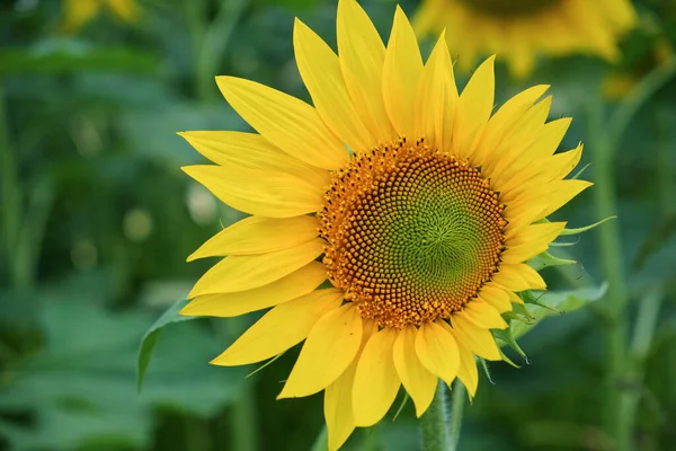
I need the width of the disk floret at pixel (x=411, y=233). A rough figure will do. Around 3 inches, I'd say.
